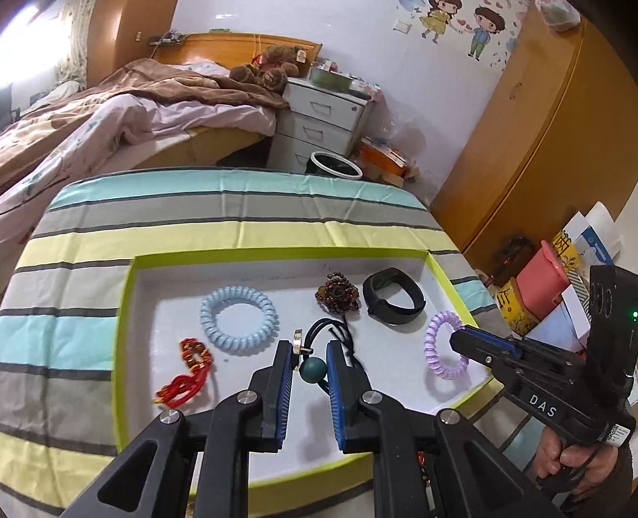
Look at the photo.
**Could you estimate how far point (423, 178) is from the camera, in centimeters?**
153.9 cm

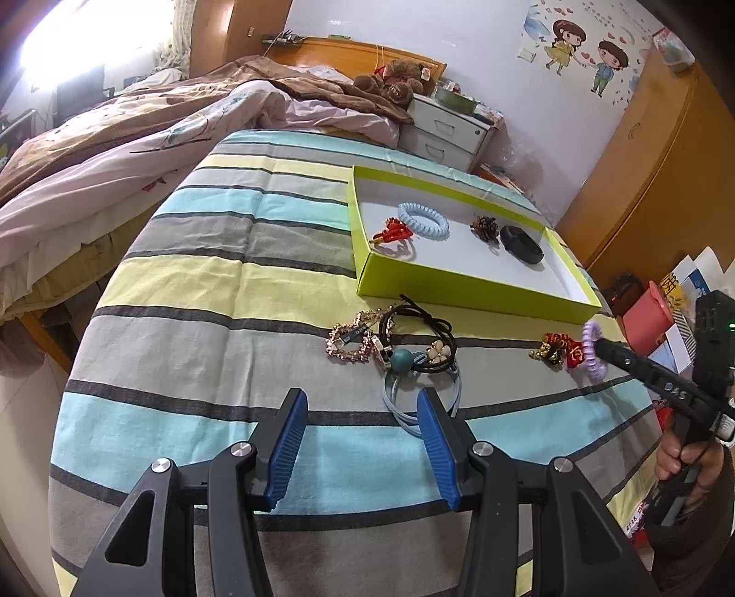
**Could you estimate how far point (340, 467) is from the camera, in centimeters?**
11.7 cm

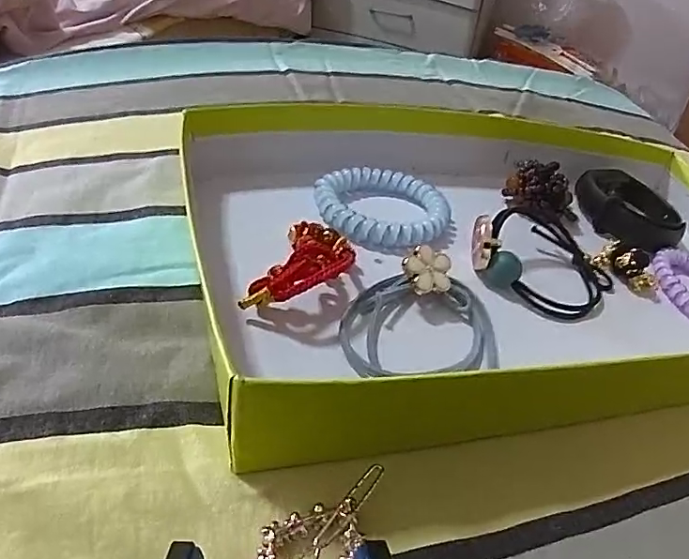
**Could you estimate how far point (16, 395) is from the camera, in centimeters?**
14.0 cm

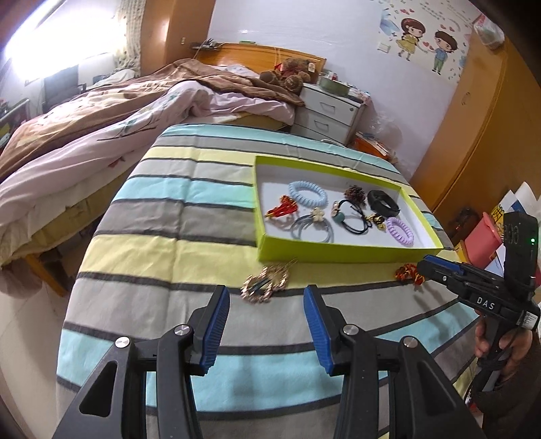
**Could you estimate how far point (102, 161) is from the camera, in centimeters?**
40.1 cm

